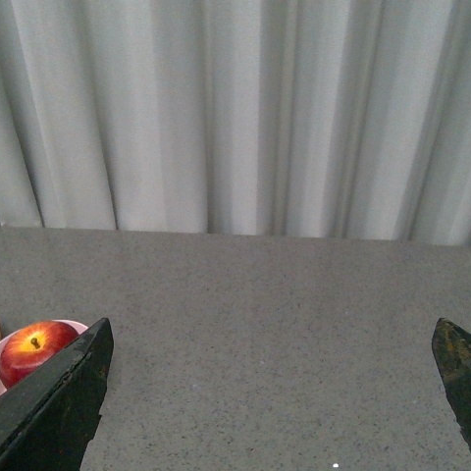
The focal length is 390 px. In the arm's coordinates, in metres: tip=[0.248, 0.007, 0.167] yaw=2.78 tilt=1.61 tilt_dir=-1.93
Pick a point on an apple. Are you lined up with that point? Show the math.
Apple: at (31, 351)
Spot straight below the gripper: below the picture
Offset right in the picture ≈ -0.210 m
Offset up in the picture ≈ 0.206 m
Picture right, in the arm's axes = (cos(yaw), sin(yaw)) = (cos(2.78), sin(2.78)) = (-0.935, 0.354)
Picture up, in the arm's axes = (-sin(yaw), cos(yaw)) = (-0.354, -0.935)
Move = offset right · picture right + offset up · picture up = -0.210 · (-0.935, 0.354) + 0.206 · (-0.354, -0.935) = (0.123, -0.267) m
Target = tip + move = (0.248, 0.007) + (0.123, -0.267) = (0.371, -0.260) m
Distance to move = √(0.123² + (-0.267)²) = 0.294 m
Lined up (within 0.02 m)? 0.294 ≥ 0.02, so no
